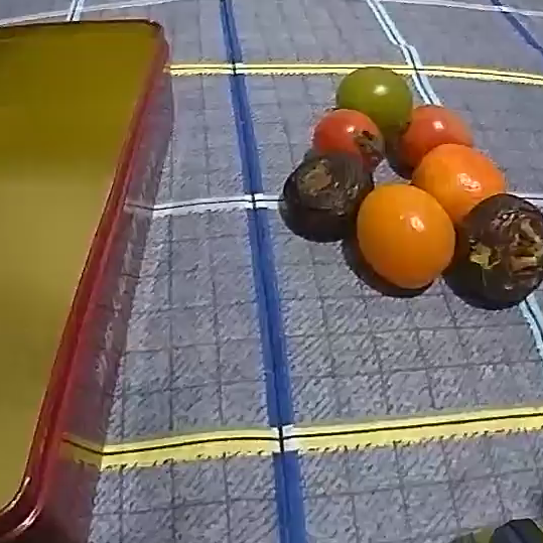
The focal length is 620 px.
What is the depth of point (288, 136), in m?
0.281
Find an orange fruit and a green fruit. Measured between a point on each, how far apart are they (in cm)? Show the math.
Orange fruit: pixel (406, 233), depth ≈ 20.7 cm
Green fruit: pixel (372, 92), depth ≈ 25.5 cm
Offset across the image ≈ 7.3 cm
Depth offset = 25.5 − 20.7 = 4.8 cm
Distance = √(offset across the image² + depth offset²) = √(7.3² + 4.8²) = 8.7 cm
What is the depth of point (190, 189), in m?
0.260
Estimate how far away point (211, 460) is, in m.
0.188
